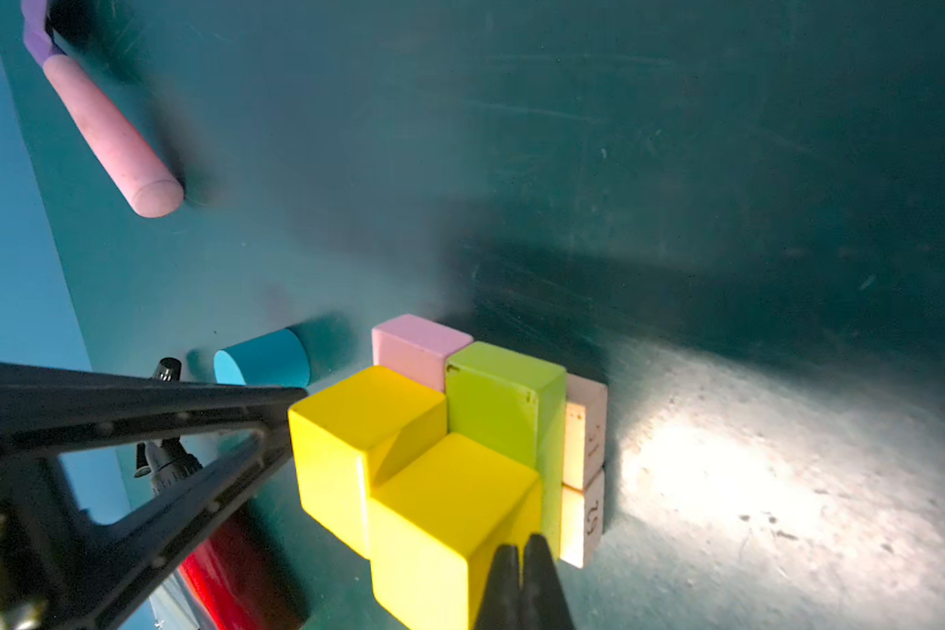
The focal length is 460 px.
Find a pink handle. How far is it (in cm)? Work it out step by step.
Location: (143, 180)
Opposite edges: (48, 58), (169, 212)
Apparent size = √((169 − 48)² + (212 − 58)²) = 196 px
Real size ≈ 10.6 cm
Depth = focal length × real size ÷ apparent size = 460 × 10.6 ÷ 196 = 24.9 cm
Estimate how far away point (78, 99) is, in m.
0.251
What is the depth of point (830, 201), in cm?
9.2
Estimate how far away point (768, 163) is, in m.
0.097
